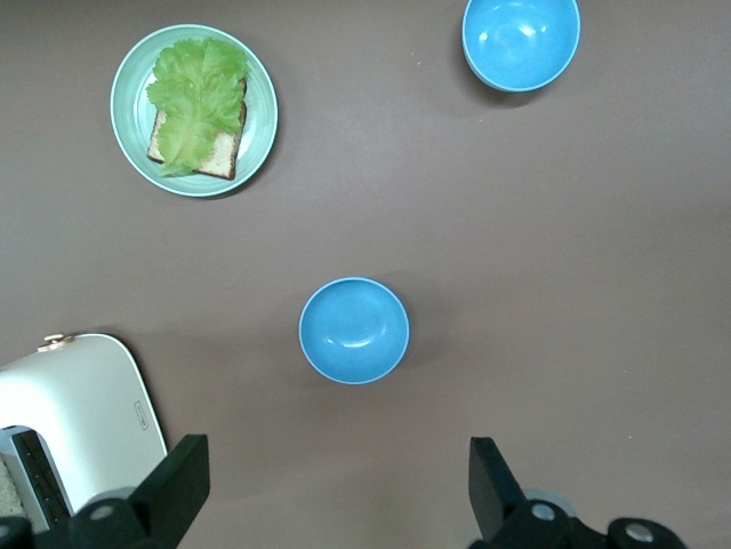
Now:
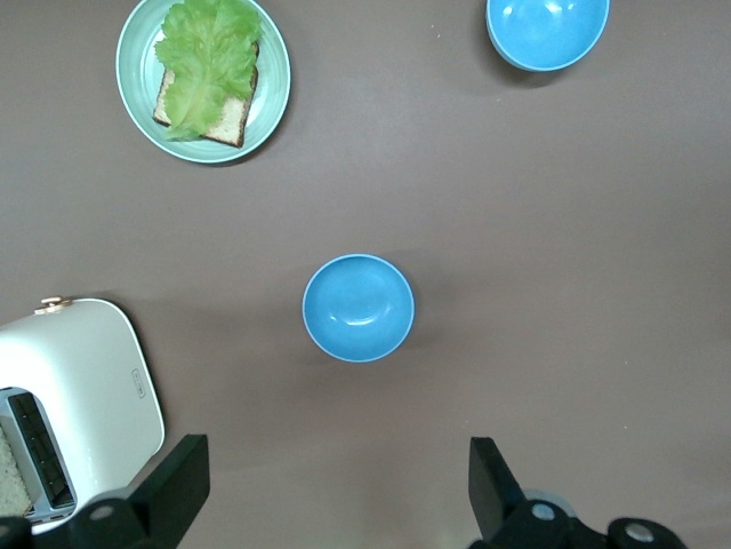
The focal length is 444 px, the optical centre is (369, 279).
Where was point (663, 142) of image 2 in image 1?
[644, 152]
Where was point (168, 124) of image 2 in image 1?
[162, 161]
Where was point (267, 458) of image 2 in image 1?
[272, 484]
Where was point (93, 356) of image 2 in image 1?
[95, 390]
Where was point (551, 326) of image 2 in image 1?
[547, 339]
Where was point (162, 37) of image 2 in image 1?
[154, 79]
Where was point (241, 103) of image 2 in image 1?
[231, 137]
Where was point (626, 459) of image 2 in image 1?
[633, 469]
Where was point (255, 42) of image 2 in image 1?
[242, 79]
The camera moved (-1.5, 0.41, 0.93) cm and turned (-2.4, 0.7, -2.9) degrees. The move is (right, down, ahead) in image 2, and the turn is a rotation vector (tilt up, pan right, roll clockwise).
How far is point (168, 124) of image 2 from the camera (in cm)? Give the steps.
Match in image 1: (162, 161)
Lens distortion: small
Corrected for the turn = (162, 161) rotated by (2.4, -0.7, 2.9) degrees = (160, 129)
Shift in x = 160 - 168 = -8 px, too small to triangulate
Depth ~ 52.5 cm
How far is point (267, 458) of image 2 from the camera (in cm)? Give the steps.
Match in image 1: (272, 484)
Lens distortion: small
Corrected for the turn = (272, 484) rotated by (2.4, -0.7, 2.9) degrees = (258, 457)
Shift in x = 258 - 267 = -9 px, too small to triangulate
Depth ~ 62.5 cm
